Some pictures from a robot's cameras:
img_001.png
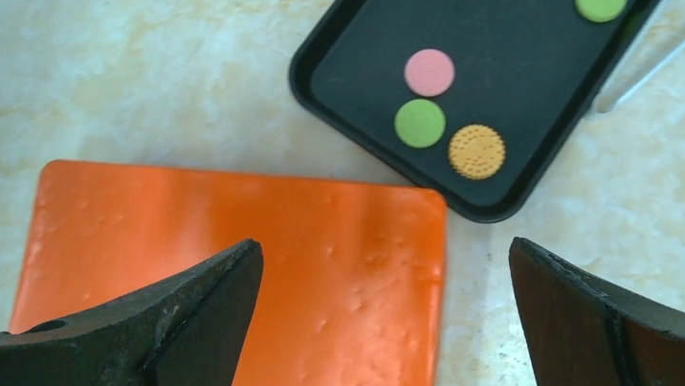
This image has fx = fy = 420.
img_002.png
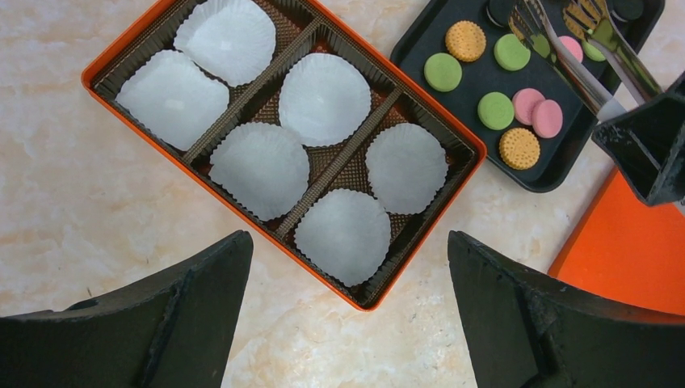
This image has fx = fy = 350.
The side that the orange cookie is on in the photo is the right.
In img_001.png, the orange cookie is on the right.
